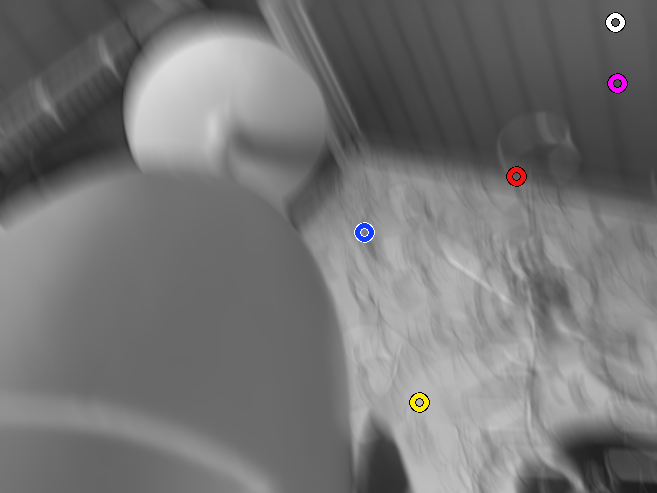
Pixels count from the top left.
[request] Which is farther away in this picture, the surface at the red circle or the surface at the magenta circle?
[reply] The more distant is the surface at the red circle.
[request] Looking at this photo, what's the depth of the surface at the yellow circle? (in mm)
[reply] Approximately 668 mm.
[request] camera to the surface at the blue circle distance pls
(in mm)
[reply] Looks like 888 mm.
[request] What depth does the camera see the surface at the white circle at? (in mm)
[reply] 575 mm from the camera.
